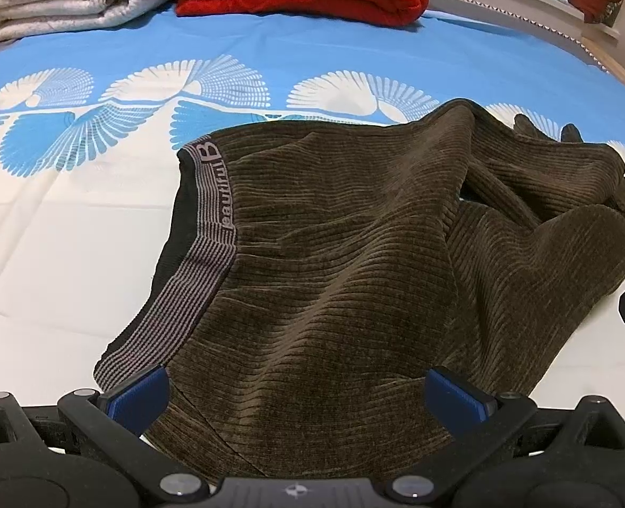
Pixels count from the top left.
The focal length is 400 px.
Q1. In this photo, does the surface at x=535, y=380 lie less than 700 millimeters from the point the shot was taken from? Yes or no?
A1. Yes.

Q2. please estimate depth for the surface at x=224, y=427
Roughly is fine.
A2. 250 millimeters.

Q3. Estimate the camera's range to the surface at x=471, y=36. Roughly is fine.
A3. 851 millimeters.

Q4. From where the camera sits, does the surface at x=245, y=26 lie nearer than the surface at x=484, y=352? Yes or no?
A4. No.

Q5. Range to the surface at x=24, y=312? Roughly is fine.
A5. 299 millimeters.

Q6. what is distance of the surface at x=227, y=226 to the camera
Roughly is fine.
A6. 362 millimeters.

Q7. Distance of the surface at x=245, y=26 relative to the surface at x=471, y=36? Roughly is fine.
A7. 569 millimeters.

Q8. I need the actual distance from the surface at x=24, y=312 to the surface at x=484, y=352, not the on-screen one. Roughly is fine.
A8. 415 millimeters.

